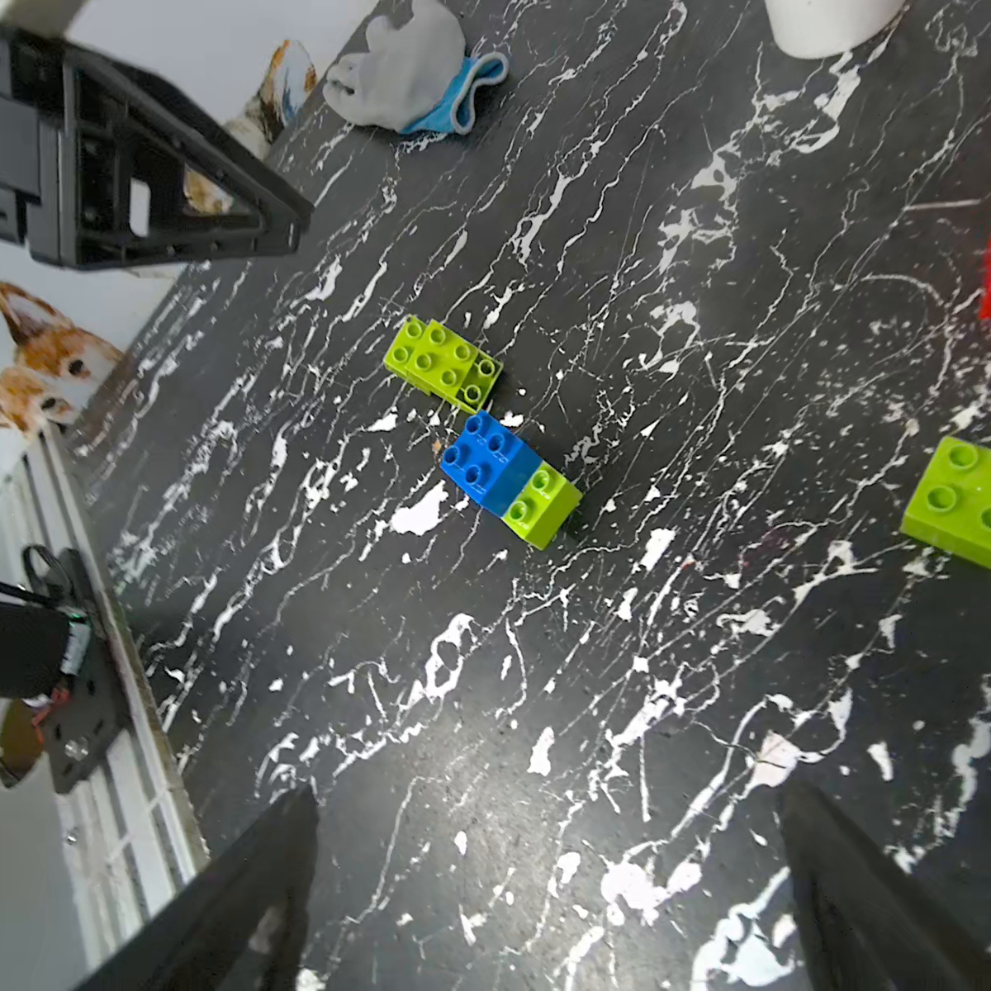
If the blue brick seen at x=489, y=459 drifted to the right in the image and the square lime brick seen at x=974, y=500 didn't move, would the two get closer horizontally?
yes
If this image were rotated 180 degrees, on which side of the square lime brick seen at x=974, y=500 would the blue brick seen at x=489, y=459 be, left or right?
right
